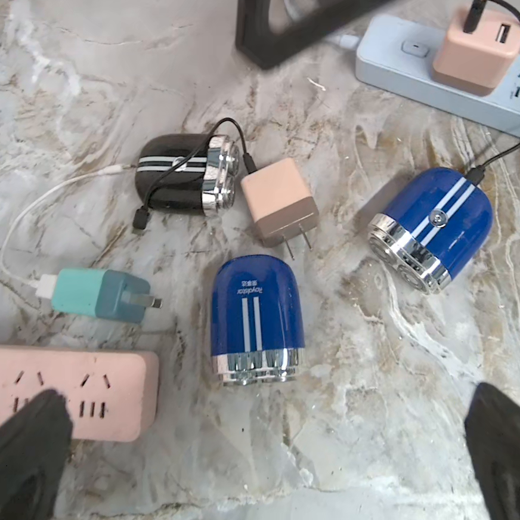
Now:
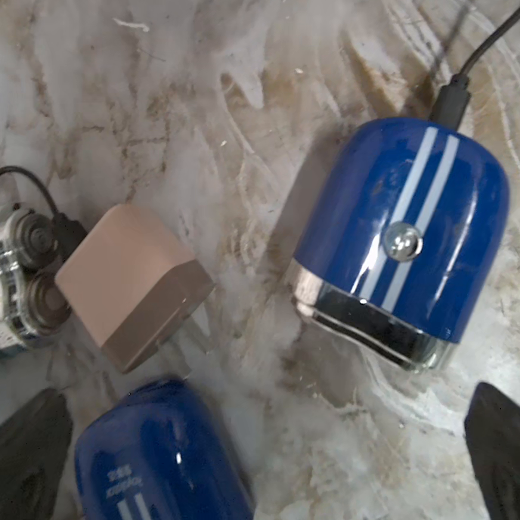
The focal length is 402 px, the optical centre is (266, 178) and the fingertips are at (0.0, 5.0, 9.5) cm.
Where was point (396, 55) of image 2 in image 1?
[450, 152]
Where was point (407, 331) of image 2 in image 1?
[431, 257]
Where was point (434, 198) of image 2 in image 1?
[457, 206]
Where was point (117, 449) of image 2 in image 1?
[251, 272]
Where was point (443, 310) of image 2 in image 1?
[451, 254]
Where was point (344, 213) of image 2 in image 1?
[414, 196]
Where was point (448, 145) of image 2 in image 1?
[469, 187]
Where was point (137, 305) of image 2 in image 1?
[286, 206]
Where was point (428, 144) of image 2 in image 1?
[460, 183]
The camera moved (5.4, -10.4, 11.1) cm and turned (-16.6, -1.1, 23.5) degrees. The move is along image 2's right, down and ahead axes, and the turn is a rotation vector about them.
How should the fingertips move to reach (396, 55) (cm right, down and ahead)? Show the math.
Match in image 1: (450, 152)
Lens distortion: small
Without the rotation = (450, 152) rotated by (16.6, 1.1, -23.5) degrees = (423, -51)
Shift in y = -51 - 55 = -106 px
Pixels from centre = -51 - 178 = -229 px
Depth = (focal length × move down - pixels from centre × move ahead) / shift = (402 × (-10.4) - (-229) × 11.1) / (-106) = (-4180.8 - (-2541.9)) / (-106) = -1638.9 / (-106) = 15.5 cm
Right of the camera ≈ 5.0 cm
Down from the camera ≈ -4.4 cm
Offset = (right, down, depth) - fingertips = (5.0, -4.4, 15.5) - (0.0, 5.0, 9.5) = (5.0, -9.4, 6.0) cm
Would closing now pinch that exact spot? no
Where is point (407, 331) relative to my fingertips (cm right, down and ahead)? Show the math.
Match in image 1: (431, 257)
Lens distortion: small
Without the rotation = (431, 257) rotated by (16.6, 1.1, -23.5) degrees = (436, 68)
Shift in y = 68 - 331 = -263 px
Pixels from centre = 68 - 178 = -110 px
Depth = (focal length × move down - pixels from centre × move ahead) / shift = (402 × (-10.4) - (-110) × 11.1) / (-263) = (-4180.8 - (-1221)) / (-263) = -2959.8 / (-263) = 11.3 cm
Right of the camera ≈ 4.0 cm
Down from the camera ≈ 4.0 cm
Offset = (right, down, depth) - fingertips = (4.0, 4.0, 11.3) - (0.0, 5.0, 9.5) = (4.0, -1.0, 1.8) cm
Would closing now pinch that exact spot? no
